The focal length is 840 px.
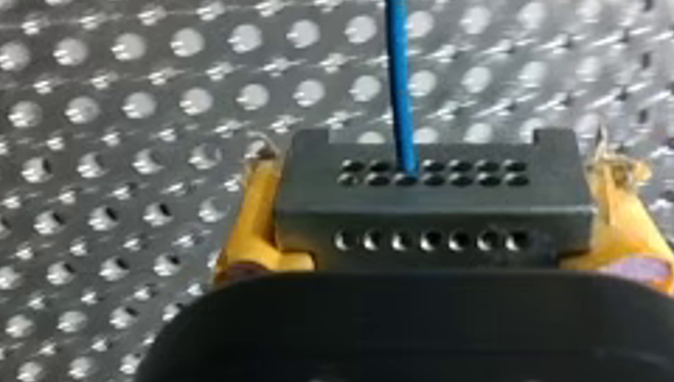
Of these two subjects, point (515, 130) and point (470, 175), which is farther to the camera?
point (515, 130)

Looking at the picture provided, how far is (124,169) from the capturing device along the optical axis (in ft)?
1.038

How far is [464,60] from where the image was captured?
0.299 meters

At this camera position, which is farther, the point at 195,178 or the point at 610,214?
the point at 195,178

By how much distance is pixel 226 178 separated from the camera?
0.316 meters

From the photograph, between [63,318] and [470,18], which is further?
[63,318]

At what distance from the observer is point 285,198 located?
130 mm

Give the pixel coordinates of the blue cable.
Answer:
(397, 37)

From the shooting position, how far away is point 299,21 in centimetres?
29.8

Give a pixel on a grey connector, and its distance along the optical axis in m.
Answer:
[439,198], 0.127 m

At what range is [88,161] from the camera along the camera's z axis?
319 mm

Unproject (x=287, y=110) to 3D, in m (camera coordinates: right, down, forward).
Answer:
(-0.017, -0.029, 0.308)

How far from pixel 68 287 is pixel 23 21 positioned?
0.099 meters

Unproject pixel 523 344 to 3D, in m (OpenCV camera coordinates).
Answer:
(0.018, 0.014, 0.077)

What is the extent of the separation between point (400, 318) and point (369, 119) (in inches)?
8.99

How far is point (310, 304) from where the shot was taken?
0.085 metres

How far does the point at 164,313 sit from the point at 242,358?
0.866 ft

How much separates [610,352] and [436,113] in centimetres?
23.3

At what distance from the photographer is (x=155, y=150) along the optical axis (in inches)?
12.38
